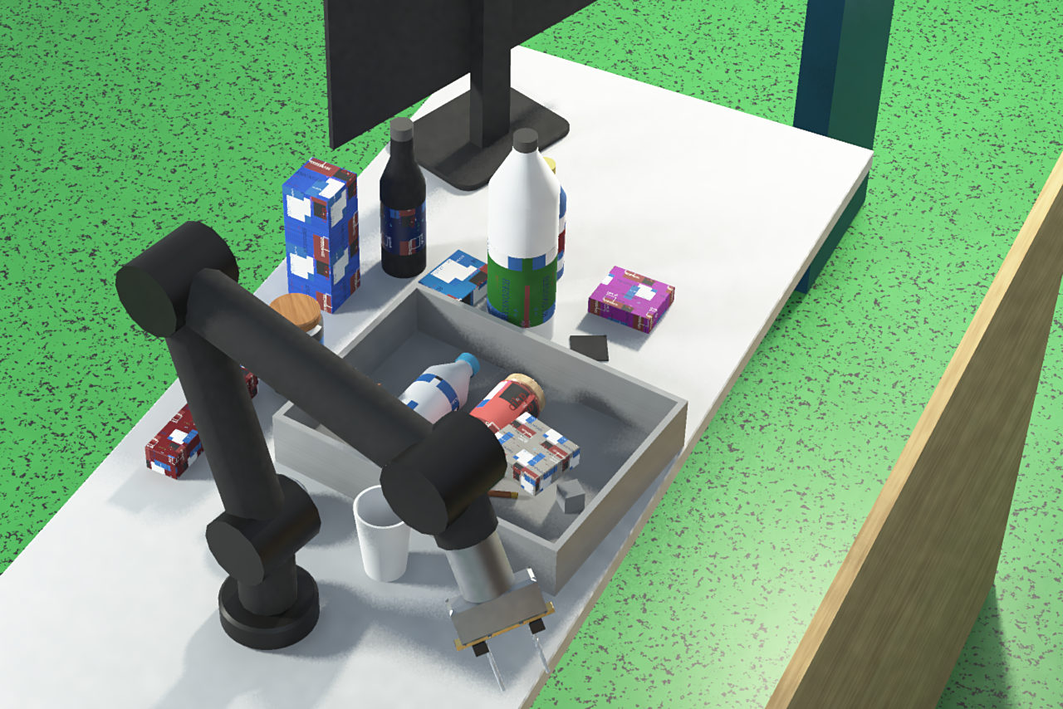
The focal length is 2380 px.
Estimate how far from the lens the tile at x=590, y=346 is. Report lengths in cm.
The range from the camera to the tile at x=590, y=346 is 305 cm.
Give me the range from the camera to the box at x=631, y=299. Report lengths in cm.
From where the picture was taken, the box at x=631, y=299 is about 309 cm away.
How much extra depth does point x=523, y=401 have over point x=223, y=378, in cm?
Point x=523, y=401 is farther from the camera than point x=223, y=378 by 41 cm.
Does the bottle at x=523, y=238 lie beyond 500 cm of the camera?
No
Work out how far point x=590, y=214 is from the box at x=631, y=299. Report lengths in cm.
Measured point to point, point x=590, y=214 and the box at x=631, y=299 are 21 cm apart.
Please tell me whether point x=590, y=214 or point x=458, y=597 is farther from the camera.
Looking at point x=590, y=214 and point x=458, y=597, the one further back is point x=590, y=214.
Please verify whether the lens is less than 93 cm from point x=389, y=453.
No
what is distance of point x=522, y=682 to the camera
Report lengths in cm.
The camera depth at point x=522, y=682 is 264 cm.
